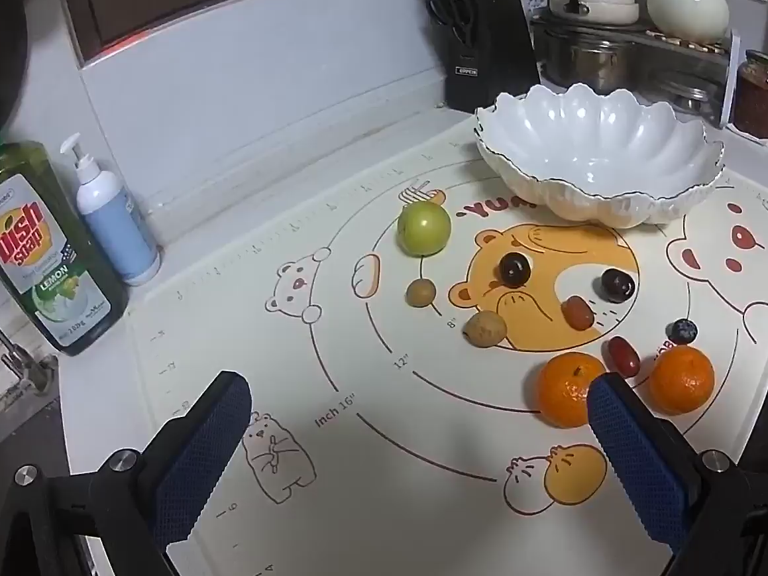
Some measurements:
The physical width of the green apple comes out to 5 cm.
Depth-wise, of the knife block and the white scalloped bowl, the nearer is the white scalloped bowl.
From the green apple at pixel (425,225) to the white scalloped bowl at pixel (613,160) it is 28 cm.
